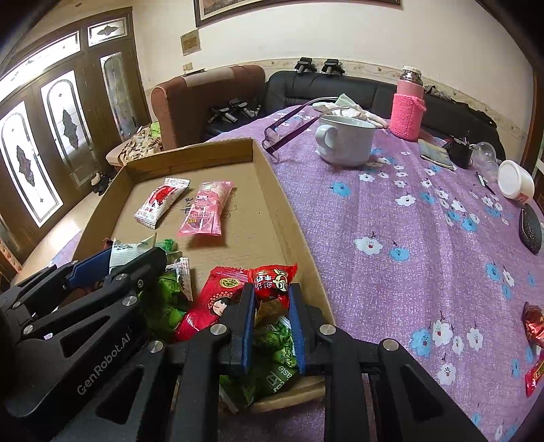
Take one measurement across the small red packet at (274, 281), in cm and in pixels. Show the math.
Actual size ~ 2.3 cm
Edge pixels: (249, 276), (288, 285)
Apparent size = sqrt((288 - 249)**2 + (285 - 276)**2) = 40 px
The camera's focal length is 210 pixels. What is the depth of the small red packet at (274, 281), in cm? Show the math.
Distance = focal length * actual size / apparent size = 210 * 2.3 / 40 = 12.1 cm
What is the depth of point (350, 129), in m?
0.23
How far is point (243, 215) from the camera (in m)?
0.21
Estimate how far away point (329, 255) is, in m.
0.17
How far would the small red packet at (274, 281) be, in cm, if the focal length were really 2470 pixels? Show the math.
Distance = focal length * actual size / apparent size = 2470 * 2.3 / 40 = 142.0 cm
